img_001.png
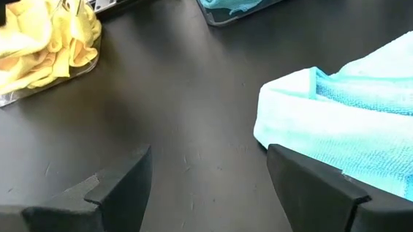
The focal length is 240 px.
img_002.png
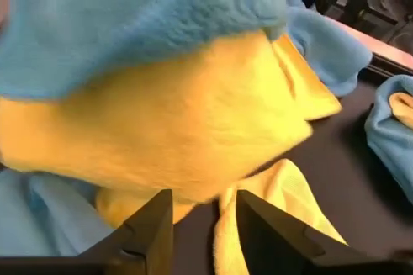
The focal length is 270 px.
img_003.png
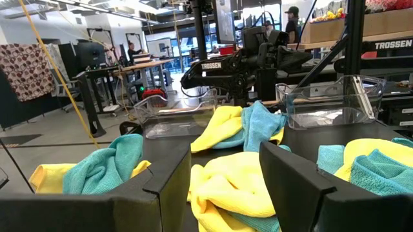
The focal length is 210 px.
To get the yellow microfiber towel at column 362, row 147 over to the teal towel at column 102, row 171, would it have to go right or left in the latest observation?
left

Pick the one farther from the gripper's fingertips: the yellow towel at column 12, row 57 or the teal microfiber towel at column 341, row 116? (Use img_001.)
the yellow towel

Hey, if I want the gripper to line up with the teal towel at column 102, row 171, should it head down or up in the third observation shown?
down

